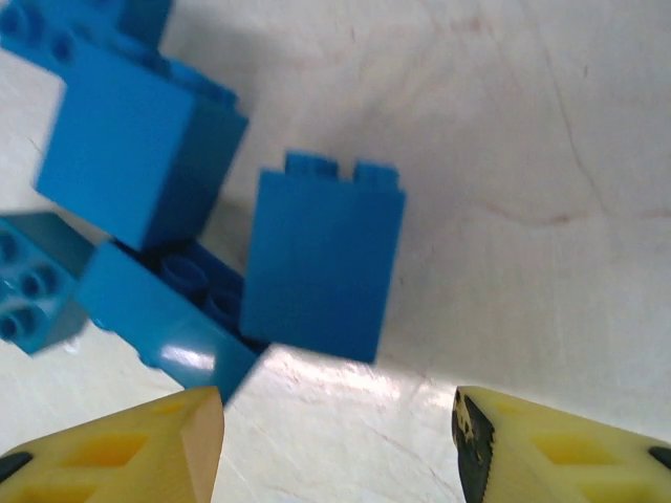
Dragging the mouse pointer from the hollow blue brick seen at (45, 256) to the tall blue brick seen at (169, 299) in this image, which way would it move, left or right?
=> right
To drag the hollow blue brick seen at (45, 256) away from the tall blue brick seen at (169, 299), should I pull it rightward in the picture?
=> no
